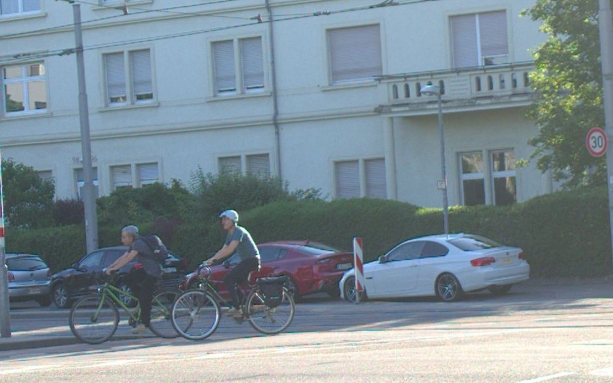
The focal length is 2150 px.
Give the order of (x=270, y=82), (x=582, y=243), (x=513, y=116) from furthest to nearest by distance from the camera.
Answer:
(x=270, y=82), (x=513, y=116), (x=582, y=243)

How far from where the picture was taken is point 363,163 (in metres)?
71.0

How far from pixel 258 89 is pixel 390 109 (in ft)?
16.5

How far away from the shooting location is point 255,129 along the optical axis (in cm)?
7264

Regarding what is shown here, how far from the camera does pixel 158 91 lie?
7479 centimetres

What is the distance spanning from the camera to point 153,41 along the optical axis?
74.5 metres

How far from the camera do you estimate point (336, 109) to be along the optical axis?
7114cm

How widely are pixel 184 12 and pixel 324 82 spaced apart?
5995 mm

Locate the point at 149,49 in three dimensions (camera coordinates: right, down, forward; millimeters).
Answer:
(-5435, -4919, 74561)

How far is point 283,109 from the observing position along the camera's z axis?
237 ft

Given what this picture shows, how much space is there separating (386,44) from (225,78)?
608 centimetres

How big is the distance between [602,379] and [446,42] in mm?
52303

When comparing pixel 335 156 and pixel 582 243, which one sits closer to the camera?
pixel 582 243

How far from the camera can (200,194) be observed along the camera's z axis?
199 ft

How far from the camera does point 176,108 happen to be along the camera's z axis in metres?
74.1

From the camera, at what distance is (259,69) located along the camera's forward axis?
238 ft

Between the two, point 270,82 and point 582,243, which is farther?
point 270,82

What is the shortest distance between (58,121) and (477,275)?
34527 millimetres

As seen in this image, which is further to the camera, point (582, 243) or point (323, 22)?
point (323, 22)

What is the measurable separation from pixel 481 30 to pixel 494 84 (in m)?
2.77

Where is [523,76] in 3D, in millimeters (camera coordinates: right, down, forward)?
(6660, -3508, 66149)

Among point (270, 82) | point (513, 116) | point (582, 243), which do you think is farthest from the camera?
point (270, 82)

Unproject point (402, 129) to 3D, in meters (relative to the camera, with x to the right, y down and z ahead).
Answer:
(3.02, -1.93, 68.12)
